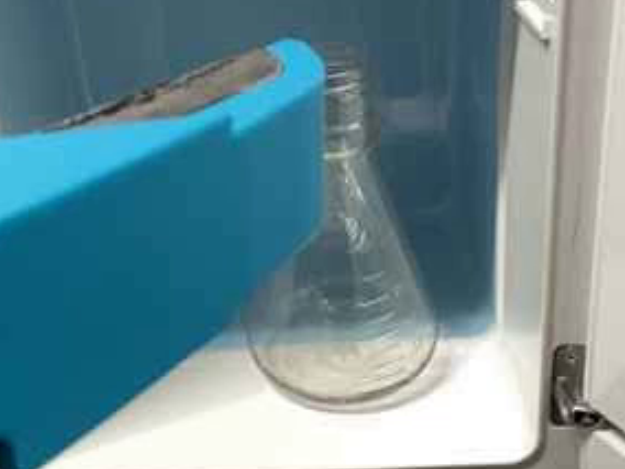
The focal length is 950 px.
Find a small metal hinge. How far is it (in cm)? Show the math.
Position in the image: (571, 408)
Edge pixels: (576, 344), (576, 426)
Size in pixels = 426 - 344 = 82 px
Real size ≈ 2.8 cm
Depth = focal length × real size / size in pixels = 950 × 2.8 / 82 = 32.4 cm
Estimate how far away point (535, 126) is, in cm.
31.7
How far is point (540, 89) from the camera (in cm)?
31.0
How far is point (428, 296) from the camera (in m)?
0.456
